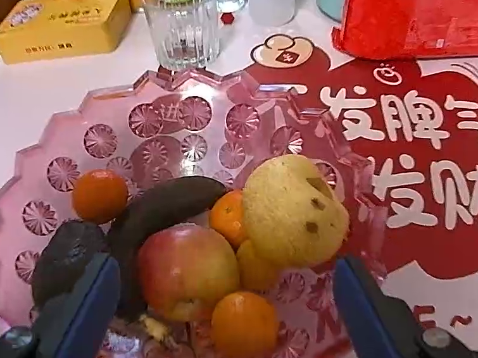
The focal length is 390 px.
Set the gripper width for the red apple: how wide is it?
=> 6.5 cm.
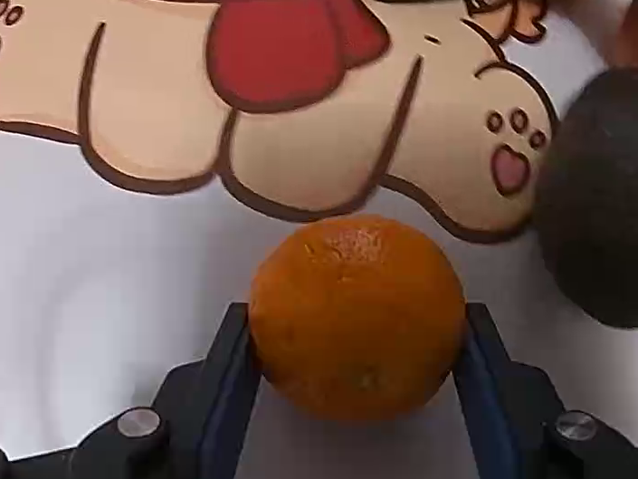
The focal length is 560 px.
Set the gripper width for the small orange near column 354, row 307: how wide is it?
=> 4.1 cm.
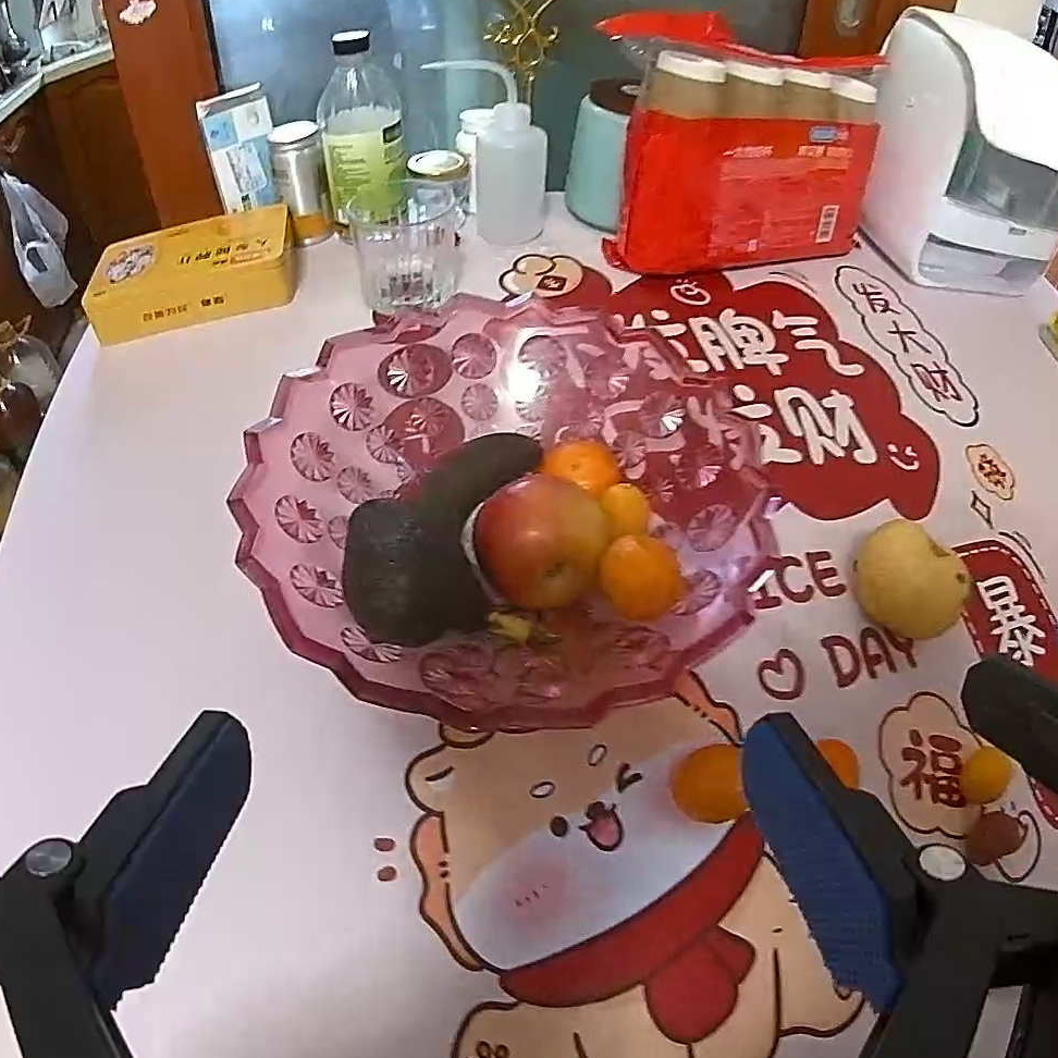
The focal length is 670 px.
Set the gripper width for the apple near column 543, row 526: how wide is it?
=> 6.3 cm.
